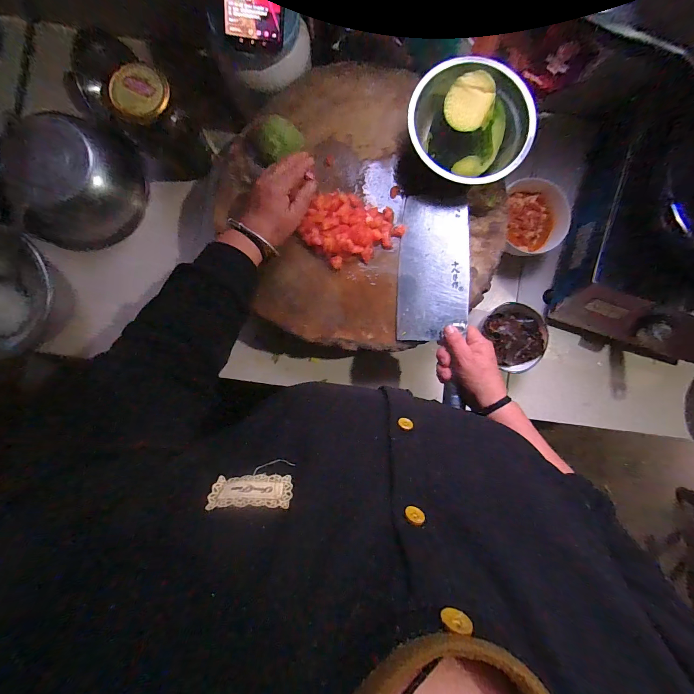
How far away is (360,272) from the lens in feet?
1.500

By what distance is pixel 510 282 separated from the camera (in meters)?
0.572

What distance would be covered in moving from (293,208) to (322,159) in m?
0.110

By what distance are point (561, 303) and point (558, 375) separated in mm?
142

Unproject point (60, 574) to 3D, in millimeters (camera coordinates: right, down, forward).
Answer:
(-241, 191, 264)

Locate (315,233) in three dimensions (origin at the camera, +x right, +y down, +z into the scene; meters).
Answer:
(-0.044, -0.158, 0.437)

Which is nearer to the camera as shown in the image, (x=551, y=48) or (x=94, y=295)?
(x=551, y=48)

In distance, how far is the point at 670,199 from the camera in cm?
44.0

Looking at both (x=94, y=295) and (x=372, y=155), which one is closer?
(x=372, y=155)

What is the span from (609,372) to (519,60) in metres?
0.532

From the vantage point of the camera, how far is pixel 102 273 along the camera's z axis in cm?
56.7

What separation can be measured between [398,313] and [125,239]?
0.513m

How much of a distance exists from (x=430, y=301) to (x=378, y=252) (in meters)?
0.103

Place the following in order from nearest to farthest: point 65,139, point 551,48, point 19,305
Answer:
point 551,48 → point 65,139 → point 19,305

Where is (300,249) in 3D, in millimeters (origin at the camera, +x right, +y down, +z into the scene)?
(-67, -140, 451)

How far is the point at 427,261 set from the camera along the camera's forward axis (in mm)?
451

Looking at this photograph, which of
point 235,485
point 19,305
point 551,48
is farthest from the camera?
point 19,305

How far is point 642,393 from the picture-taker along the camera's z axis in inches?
22.77

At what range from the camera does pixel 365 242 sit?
1.452 ft

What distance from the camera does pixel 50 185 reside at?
474mm

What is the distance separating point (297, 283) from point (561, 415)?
55.0cm

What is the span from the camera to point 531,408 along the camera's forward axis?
589 millimetres

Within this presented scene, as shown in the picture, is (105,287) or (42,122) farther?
(105,287)
